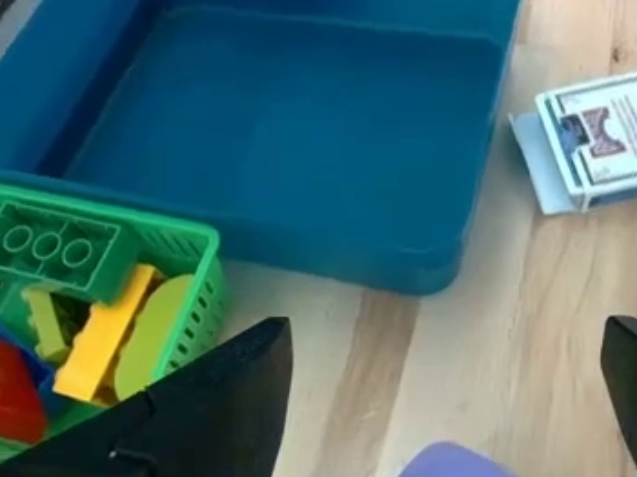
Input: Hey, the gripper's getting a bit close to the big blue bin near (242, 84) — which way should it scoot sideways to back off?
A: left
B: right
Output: B
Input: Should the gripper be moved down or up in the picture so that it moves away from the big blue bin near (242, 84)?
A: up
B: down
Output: B
